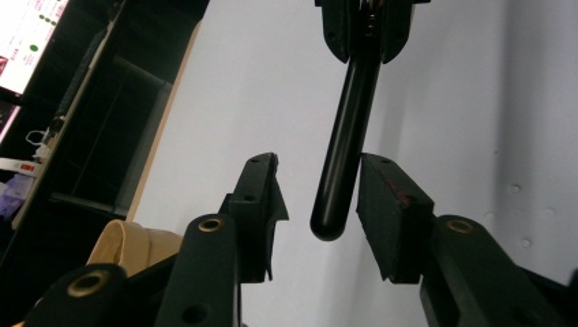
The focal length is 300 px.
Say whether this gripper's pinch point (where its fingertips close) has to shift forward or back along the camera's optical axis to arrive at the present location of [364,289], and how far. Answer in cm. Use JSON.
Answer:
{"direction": "forward", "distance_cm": 4.1}

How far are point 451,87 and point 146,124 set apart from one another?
1779 millimetres

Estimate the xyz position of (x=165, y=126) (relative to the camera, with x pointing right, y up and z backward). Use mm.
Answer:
(-195, 60, -465)

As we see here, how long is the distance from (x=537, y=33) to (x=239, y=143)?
0.229 m

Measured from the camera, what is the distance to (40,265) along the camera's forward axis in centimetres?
137.3

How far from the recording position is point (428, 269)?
2.67 inches

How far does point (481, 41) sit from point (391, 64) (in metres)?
0.051

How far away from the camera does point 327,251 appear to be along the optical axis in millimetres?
178

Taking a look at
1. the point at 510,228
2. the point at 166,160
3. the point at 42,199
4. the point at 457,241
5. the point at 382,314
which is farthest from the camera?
the point at 42,199

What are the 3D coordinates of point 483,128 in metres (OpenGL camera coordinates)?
(0.094, 0.017, -0.142)

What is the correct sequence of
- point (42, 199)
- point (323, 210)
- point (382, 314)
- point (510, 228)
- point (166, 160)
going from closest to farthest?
point (323, 210) → point (510, 228) → point (382, 314) → point (166, 160) → point (42, 199)

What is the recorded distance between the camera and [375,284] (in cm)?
15.1

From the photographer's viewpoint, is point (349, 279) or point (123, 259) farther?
point (123, 259)

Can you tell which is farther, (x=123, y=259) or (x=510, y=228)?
(x=123, y=259)

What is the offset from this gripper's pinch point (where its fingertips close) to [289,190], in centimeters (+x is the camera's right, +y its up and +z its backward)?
(-0.9, -1.2, -10.5)

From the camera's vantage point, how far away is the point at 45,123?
1412 millimetres

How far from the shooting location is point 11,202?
1.032m

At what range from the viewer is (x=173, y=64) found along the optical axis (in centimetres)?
175.4

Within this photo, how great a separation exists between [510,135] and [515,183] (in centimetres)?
2.3

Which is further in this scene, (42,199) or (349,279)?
(42,199)

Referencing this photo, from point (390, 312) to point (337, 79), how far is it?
6.26 inches

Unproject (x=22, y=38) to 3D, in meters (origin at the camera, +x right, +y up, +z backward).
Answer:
(-1.221, 0.572, -1.346)

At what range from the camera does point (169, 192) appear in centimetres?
36.5

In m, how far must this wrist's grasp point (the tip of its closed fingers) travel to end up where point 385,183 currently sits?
0.039

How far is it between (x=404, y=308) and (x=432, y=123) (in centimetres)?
9.6

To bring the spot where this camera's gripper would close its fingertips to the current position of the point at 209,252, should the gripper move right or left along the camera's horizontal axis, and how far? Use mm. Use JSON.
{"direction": "left", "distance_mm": 26}

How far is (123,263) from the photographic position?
0.195 metres
